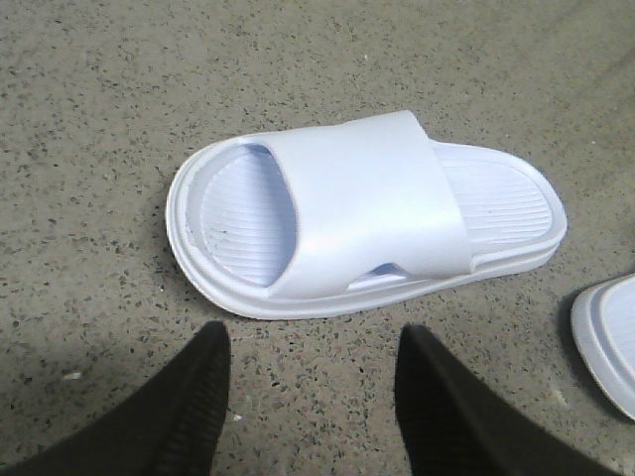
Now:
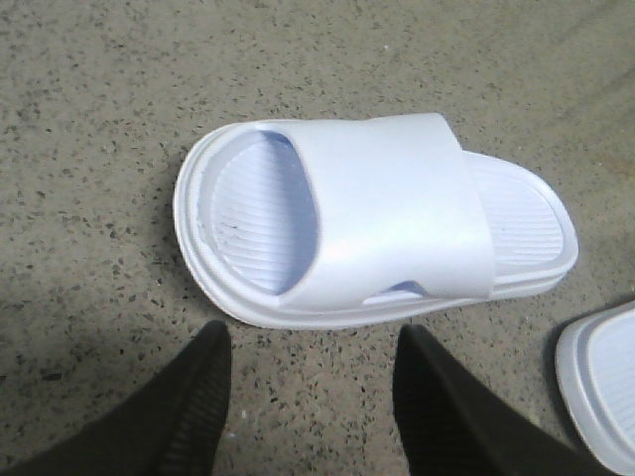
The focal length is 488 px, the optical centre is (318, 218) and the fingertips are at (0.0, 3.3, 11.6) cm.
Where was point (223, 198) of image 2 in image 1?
[212, 207]
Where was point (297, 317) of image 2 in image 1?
[288, 306]
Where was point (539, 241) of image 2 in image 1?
[527, 219]
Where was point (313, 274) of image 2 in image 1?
[294, 264]
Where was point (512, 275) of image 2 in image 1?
[499, 252]
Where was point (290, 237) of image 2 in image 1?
[278, 237]
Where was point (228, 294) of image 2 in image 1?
[220, 289]
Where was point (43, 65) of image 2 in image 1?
[47, 110]
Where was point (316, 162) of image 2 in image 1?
[292, 166]
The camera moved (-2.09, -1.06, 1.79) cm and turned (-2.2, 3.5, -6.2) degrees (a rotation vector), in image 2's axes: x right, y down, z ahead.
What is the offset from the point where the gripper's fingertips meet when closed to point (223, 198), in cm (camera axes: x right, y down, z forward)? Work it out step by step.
Same point in image 1: (212, 207)
Lens distortion: small
Corrected for the turn = (212, 207) rotated by (2.2, -3.5, 6.2) degrees = (183, 175)
Shift in x = 183 - 223 = -40 px
Pixels from centre = 183 - 318 = -135 px
Depth = (focal length * move right - pixels from centre * move ahead) / shift = (488 * (-2.09) - (-135) * 1.79) / (-40) = (-1019.92 - (-241.65)) / (-40) = -778.27 / (-40) = 19.5 cm
Right of the camera = (x - centre x) * depth / focal length = (223 - 318) * 19.5 / 488 = -3.8 cm
Down from the camera = (y - centre y) * depth / focal length = (198 - 218) * 19.5 / 488 = -0.8 cm
Offset = (right, down, depth) - fingertips = (-3.8, -0.8, 19.5) - (0.0, 3.3, 11.6) = (-3.8, -4.1, 7.9) cm
Between the fingers? no
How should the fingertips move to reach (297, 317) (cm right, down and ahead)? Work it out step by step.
Same point in image 1: (288, 306)
Lens distortion: small
Corrected for the turn = (288, 306) rotated by (2.2, -3.5, 6.2) degrees = (250, 282)
Shift in x = 250 - 297 = -47 px
Pixels from centre = 250 - 318 = -68 px
Depth = (focal length * move right - pixels from centre * move ahead) / shift = (488 * (-2.09) - (-68) * 1.79) / (-47) = (-1019.92 - (-121.72)) / (-47) = -898.2 / (-47) = 19.1 cm
Right of the camera = (x - centre x) * depth / focal length = (297 - 318) * 19.1 / 488 = -0.8 cm
Down from the camera = (y - centre y) * depth / focal length = (317 - 218) * 19.1 / 488 = 3.9 cm
Offset = (right, down, depth) - fingertips = (-0.8, 3.9, 19.1) - (0.0, 3.3, 11.6) = (-0.8, 0.6, 7.5) cm
Between the fingers? no
